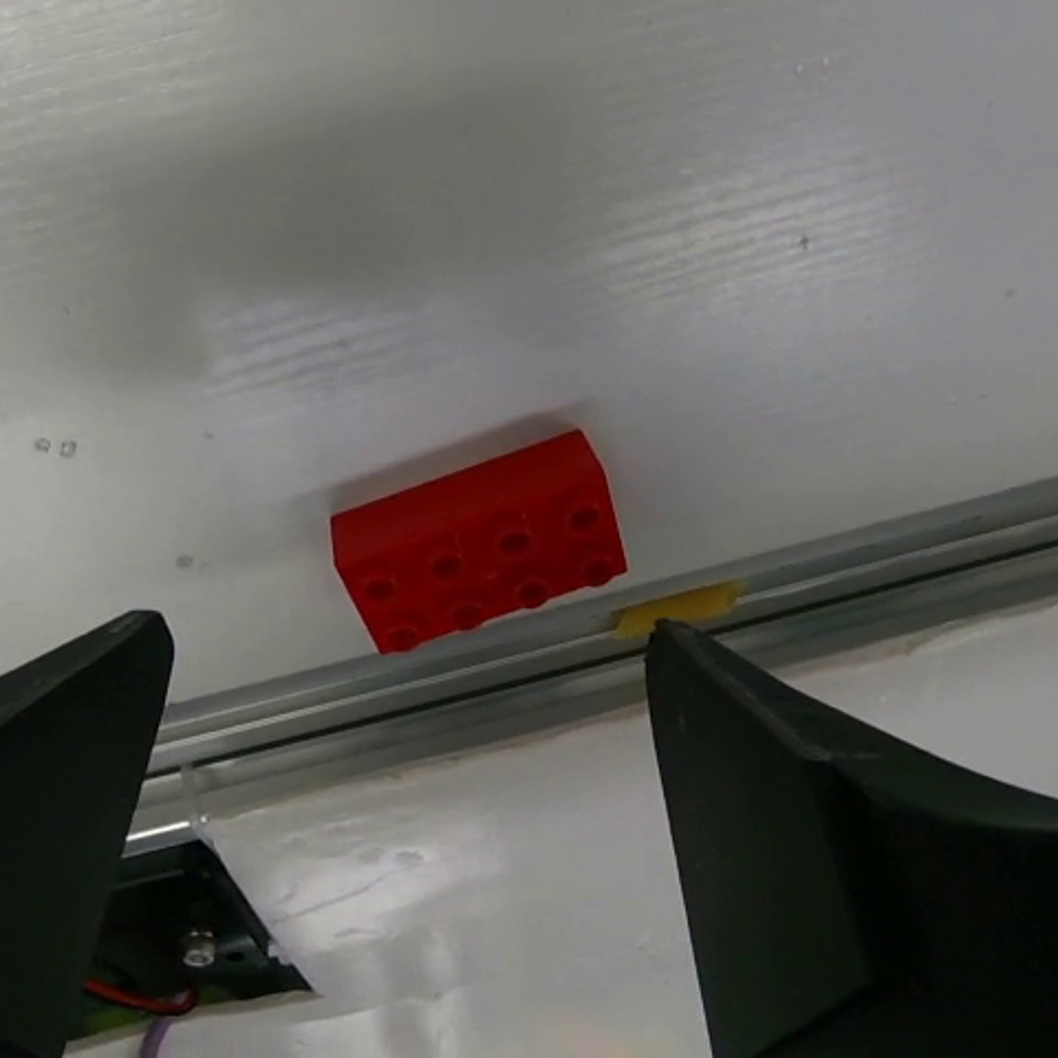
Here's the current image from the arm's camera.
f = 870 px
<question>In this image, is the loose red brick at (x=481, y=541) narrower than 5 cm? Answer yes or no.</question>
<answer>yes</answer>
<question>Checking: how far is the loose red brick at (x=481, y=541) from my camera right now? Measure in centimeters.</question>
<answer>~19.4 cm</answer>
